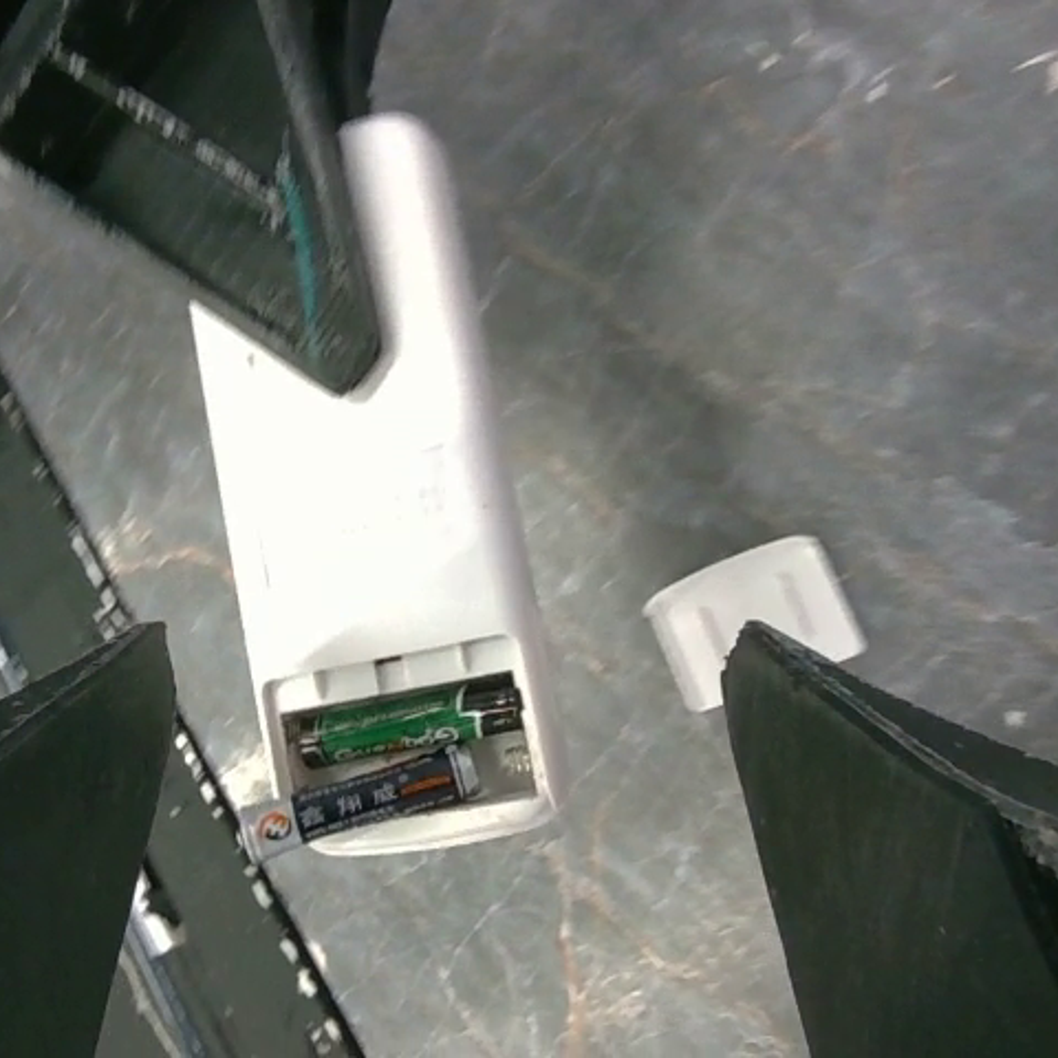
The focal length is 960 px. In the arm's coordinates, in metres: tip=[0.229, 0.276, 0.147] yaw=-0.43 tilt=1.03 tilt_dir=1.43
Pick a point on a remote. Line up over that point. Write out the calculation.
Remote: pixel (375, 554)
Going straight down, the gripper lands at: (485, 636)
Offset right in the image ≈ -0.019 m
Offset up in the image ≈ 0.015 m
Image right, in the arm's axes = (cos(yaw), sin(yaw)) = (cos(-0.43), sin(-0.43)) = (0.909, -0.417)
Image up, in the arm's axes = (-sin(yaw), cos(yaw)) = (0.417, 0.909)
Move = offset right × image right + offset up × image up = -0.019 × (0.909, -0.417) + 0.015 × (0.417, 0.909) = (-0.011, 0.022) m
Goal = tip + move = (0.229, 0.276) + (-0.011, 0.022) = (0.218, 0.298) m
Length of the move = √((-0.011)² + 0.022²) = 0.025 m
Lined up before the move (within 0.02 m)? 0.025 ≥ 0.02, so no
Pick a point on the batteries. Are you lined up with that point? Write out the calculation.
Batteries: pixel (406, 721)
Going straight down, the gripper lands at: (485, 636)
Offset right in the image ≈ -0.016 m
Offset up in the image ≈ -0.015 m
Image right, in the arm's axes = (cos(yaw), sin(yaw)) = (cos(-0.43), sin(-0.43)) = (0.909, -0.417)
Image up, in the arm's axes = (-sin(yaw), cos(yaw)) = (0.417, 0.909)
Move = offset right × image right + offset up × image up = -0.016 × (0.909, -0.417) + (-0.015) × (0.417, 0.909) = (-0.021, -0.007) m
Goal = tip + move = (0.229, 0.276) + (-0.021, -0.007) = (0.208, 0.269) m
Length of the move = √((-0.021)² + (-0.007)²) = 0.022 m
Lined up (within 0.02 m)? 0.022 ≥ 0.02, so no
